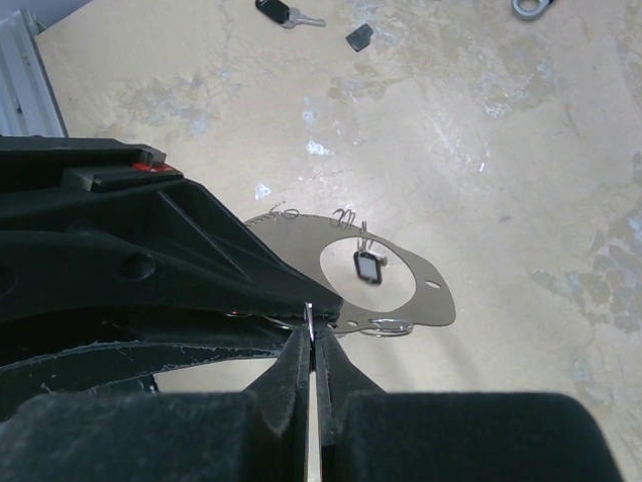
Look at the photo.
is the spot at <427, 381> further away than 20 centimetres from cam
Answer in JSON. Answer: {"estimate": true}
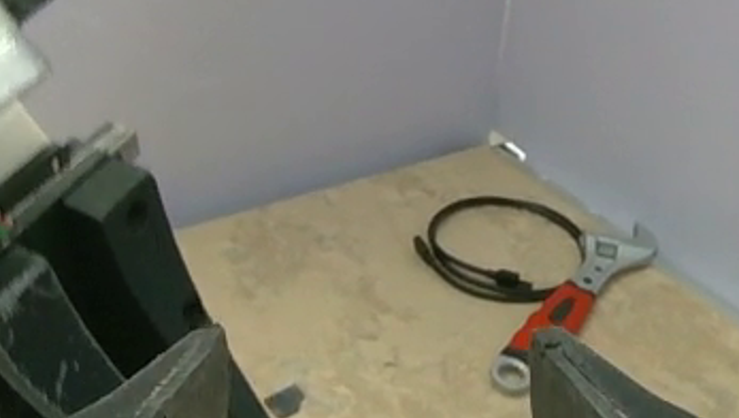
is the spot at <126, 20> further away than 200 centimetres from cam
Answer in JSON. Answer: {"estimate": false}
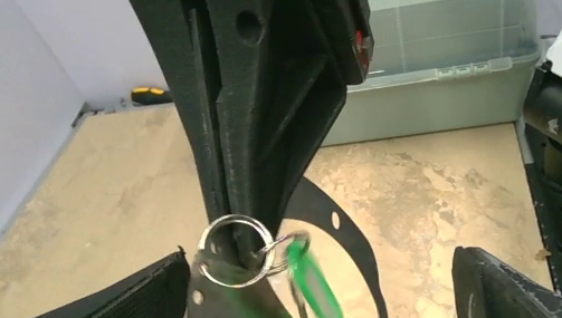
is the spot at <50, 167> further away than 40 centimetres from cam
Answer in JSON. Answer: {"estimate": true}
